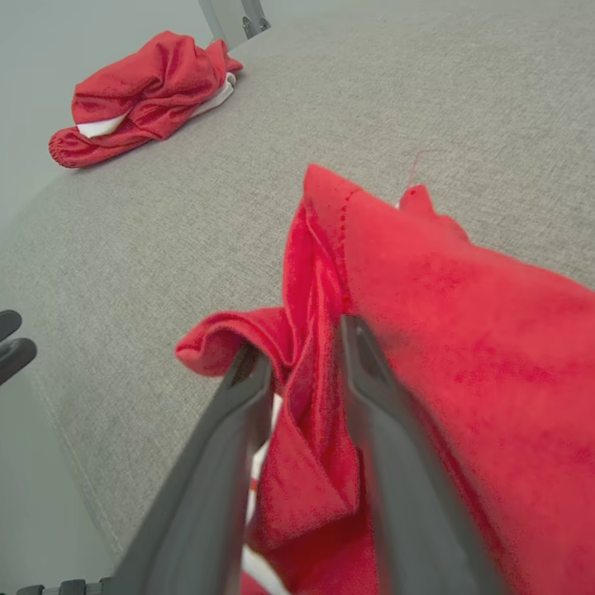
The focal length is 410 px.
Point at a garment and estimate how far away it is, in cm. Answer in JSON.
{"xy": [168, 83], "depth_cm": 33.1}
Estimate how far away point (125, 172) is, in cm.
34.9
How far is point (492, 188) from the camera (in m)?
0.186
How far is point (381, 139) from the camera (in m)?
0.240
